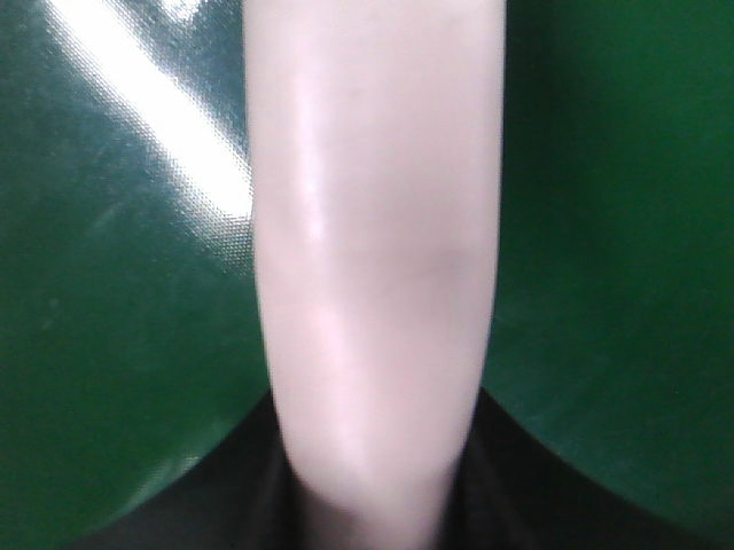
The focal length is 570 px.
What's the depth of the spot at pixel [200, 77] in this frame (millimeters)? Roughly is fine. Answer: 157 mm
The spot at pixel [329, 140] or the spot at pixel [176, 370]: which one is nearer the camera? Answer: the spot at pixel [329, 140]
Does the camera see the spot at pixel [498, 29] at a greater distance than the spot at pixel [25, 445]? Answer: no
Along the viewing direction, how far away is the spot at pixel [190, 321] (millimeters)? Roughly is fine. Answer: 170 mm
